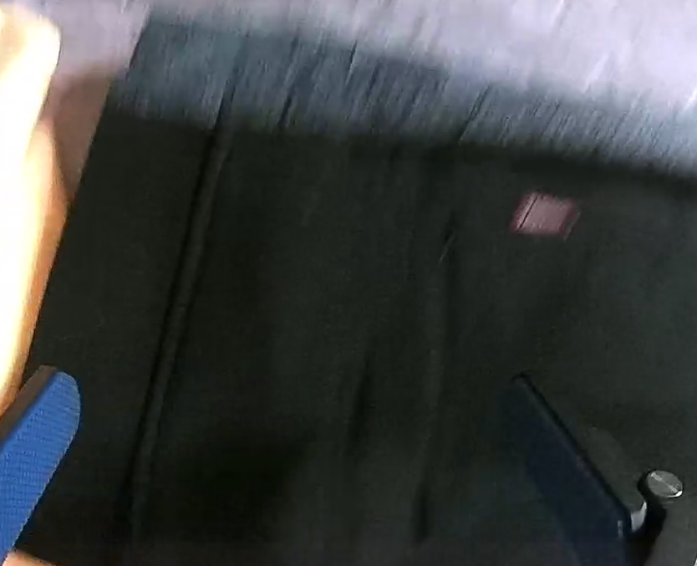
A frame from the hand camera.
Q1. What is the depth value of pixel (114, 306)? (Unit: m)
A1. 0.136 metres.

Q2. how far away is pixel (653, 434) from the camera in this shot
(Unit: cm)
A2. 14.6 centimetres.

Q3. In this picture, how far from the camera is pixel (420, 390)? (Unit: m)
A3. 0.140 metres.

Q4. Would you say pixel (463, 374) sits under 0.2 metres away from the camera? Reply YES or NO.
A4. YES.

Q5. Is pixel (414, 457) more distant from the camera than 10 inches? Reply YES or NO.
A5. NO.

